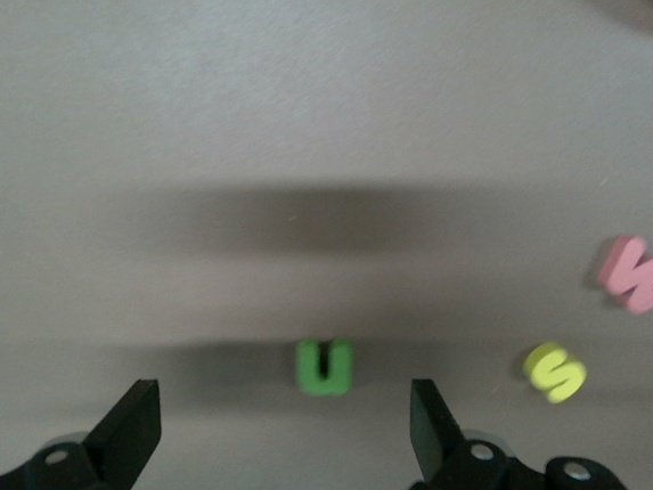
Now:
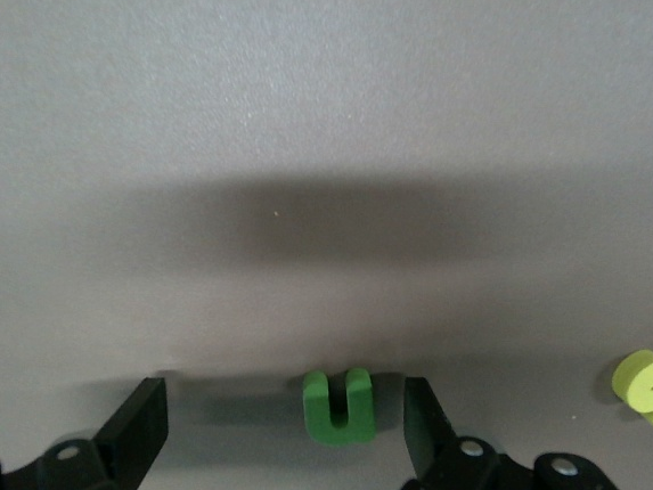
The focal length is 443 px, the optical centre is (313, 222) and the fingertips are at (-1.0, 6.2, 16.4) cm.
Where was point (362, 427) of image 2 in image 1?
[343, 383]
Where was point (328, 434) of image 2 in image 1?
[315, 386]
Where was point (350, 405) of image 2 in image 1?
[334, 365]
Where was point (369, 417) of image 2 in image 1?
[349, 375]
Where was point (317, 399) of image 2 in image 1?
[309, 359]
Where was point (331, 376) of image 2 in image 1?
[320, 343]
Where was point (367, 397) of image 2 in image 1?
[349, 360]
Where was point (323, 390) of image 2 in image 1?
[313, 354]
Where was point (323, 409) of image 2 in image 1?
[313, 367]
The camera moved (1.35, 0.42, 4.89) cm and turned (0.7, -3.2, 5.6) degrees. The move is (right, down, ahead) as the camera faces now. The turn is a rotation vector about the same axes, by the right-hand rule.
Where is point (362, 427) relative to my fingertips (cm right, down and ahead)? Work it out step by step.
Match in image 1: (343, 383)
Lens distortion: small
With the camera's turn undone = (343, 383) rotated by (-0.7, 3.2, -5.6) degrees = (384, 385)
Disparity in y = 385 - 427 = -42 px
Pixels from centre = 385 - 222 = 163 px
Depth = (focal length × move down - pixels from centre × move ahead) / disparity = (443 × 0.42 - 163 × 4.89) / (-42) = (186.06 - 797.07) / (-42) = -611.01 / (-42) = 14.5 cm
Right of the camera = (x - centre x) × depth / focal length = (362 - 313) × 14.5 / 443 = 1.6 cm
Down from the camera = (y - centre y) × depth / focal length = (427 - 222) × 14.5 / 443 = 6.7 cm
From the fingertips = (right, down, depth) - fingertips = (1.6, 6.7, 14.5) - (-1.0, 6.2, 16.4) = (2.6, 0.5, -1.9) cm
Between the fingers? maybe
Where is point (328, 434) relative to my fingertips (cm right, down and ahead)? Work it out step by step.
Match in image 1: (315, 386)
Lens distortion: small
With the camera's turn undone = (315, 386) rotated by (-0.7, 3.2, -5.6) degrees = (356, 390)
Disparity in y = 390 - 434 = -44 px
Pixels from centre = 390 - 222 = 168 px
Depth = (focal length × move down - pixels from centre × move ahead) / disparity = (443 × 0.42 - 168 × 4.89) / (-44) = (186.06 - 821.52) / (-44) = -635.46 / (-44) = 14.4 cm
Right of the camera = (x - centre x) × depth / focal length = (328 - 313) × 14.4 / 443 = 0.5 cm
Down from the camera = (y - centre y) × depth / focal length = (434 - 222) × 14.4 / 443 = 6.9 cm
From the fingertips = (right, down, depth) - fingertips = (0.5, 6.9, 14.4) - (-1.0, 6.2, 16.4) = (1.5, 0.7, -2.0) cm
Between the fingers? yes
